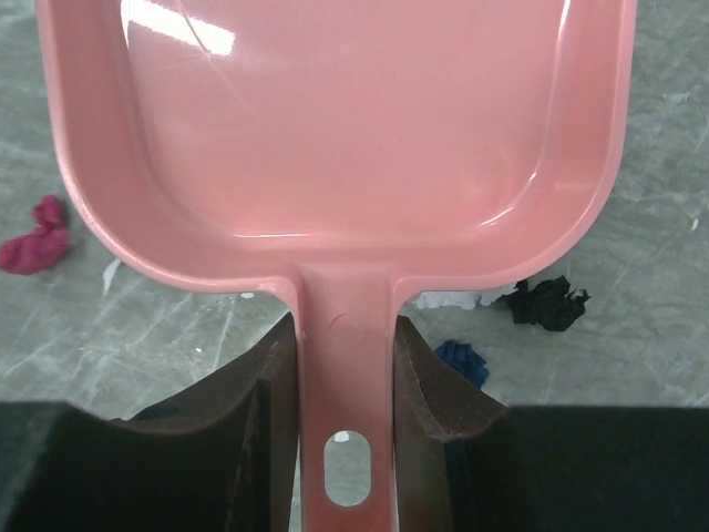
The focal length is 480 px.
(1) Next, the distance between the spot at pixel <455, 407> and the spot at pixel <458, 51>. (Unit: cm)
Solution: 10 centimeters
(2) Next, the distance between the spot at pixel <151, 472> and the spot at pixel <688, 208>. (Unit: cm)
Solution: 35 centimeters
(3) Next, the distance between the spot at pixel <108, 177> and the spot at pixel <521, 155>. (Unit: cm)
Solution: 12 centimeters
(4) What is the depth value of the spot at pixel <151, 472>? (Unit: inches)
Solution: 2 inches
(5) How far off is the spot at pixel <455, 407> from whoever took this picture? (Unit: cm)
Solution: 8 centimeters
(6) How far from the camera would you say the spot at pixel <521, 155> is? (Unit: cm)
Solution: 14 centimeters
